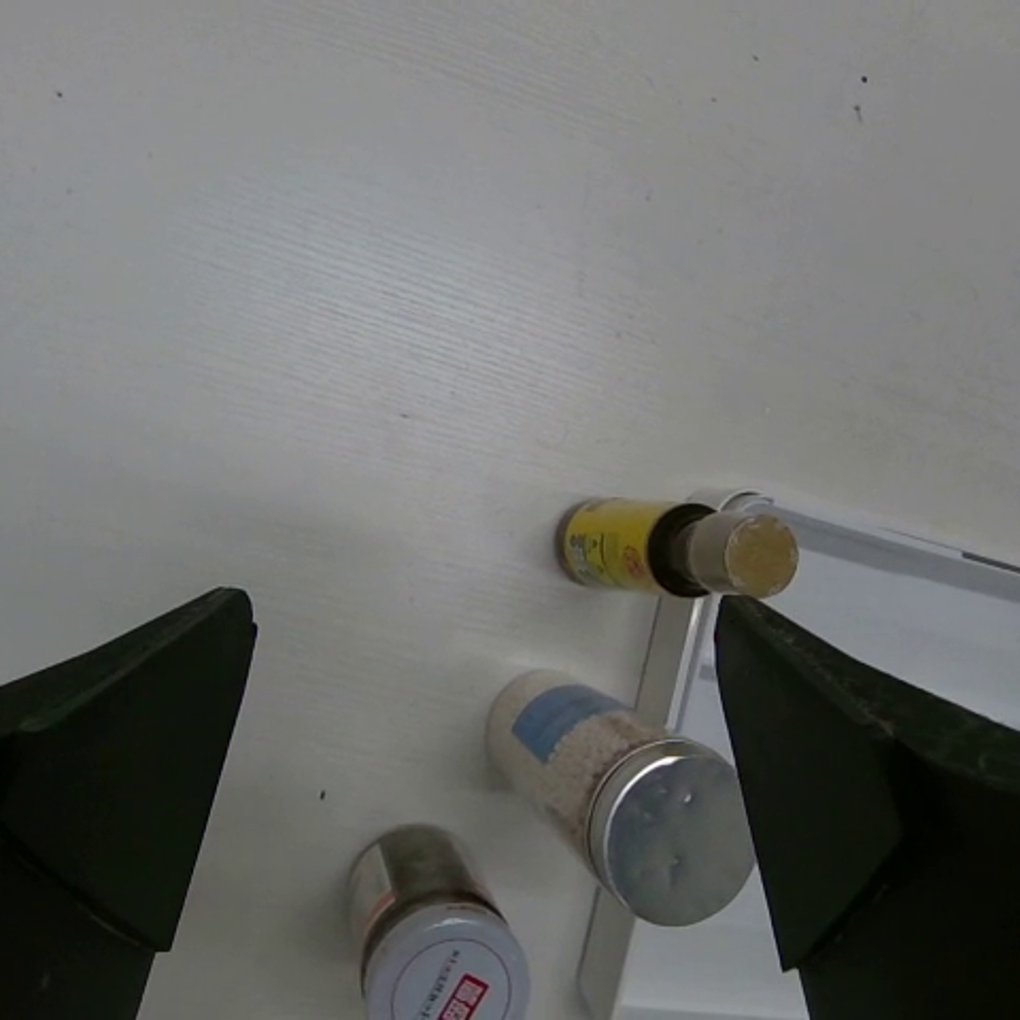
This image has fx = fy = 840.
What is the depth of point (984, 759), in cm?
7.4
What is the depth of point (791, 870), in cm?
10.9
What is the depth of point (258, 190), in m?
0.374
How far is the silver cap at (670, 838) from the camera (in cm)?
26.8
